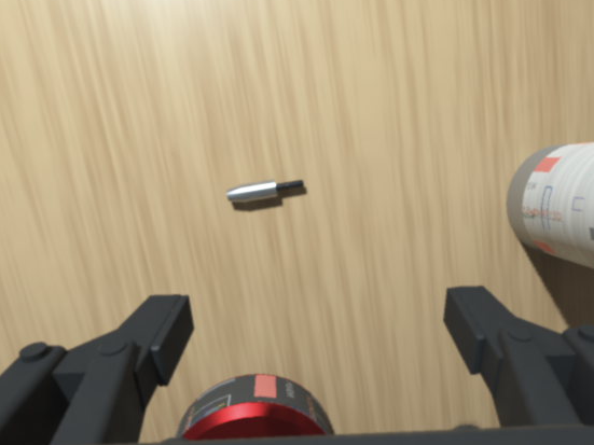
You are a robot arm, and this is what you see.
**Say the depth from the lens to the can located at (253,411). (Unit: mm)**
Estimated at 187 millimetres.

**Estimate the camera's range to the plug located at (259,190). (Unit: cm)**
It's about 19.7 centimetres away.

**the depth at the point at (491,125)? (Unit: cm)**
Somewhere near 20.8 centimetres.

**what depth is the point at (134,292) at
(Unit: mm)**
It's about 210 millimetres away.

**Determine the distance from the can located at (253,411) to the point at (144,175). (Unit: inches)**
Estimated: 4.9 inches.

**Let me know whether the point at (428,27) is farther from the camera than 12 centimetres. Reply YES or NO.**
YES.

